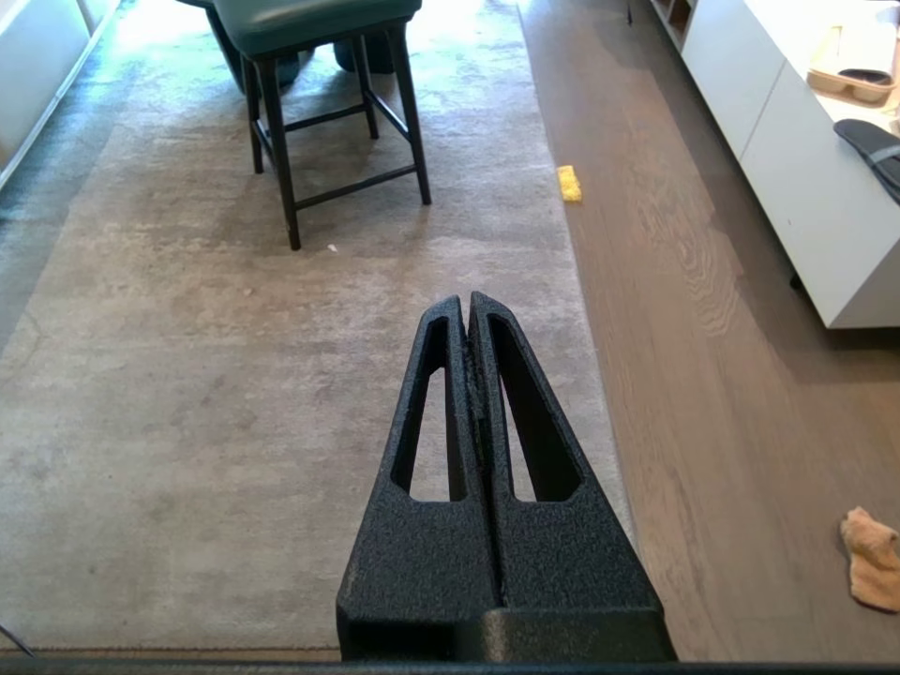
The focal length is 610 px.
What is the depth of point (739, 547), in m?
1.127
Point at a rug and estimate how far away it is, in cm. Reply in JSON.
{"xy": [207, 393], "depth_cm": 137.6}
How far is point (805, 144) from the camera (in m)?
1.345
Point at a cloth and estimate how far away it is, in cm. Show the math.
Pixel: (873, 559)
Opposite edges: (866, 511), (883, 610)
Apparent span = sqrt((883 - 866)^2 + (610 - 511)^2) = 100 px
Actual span ≈ 17.0 cm
Depth = focal length * actual span / apparent span = 610 * 17.0 / 100 = 103.7 cm
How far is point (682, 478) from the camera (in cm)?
121.5
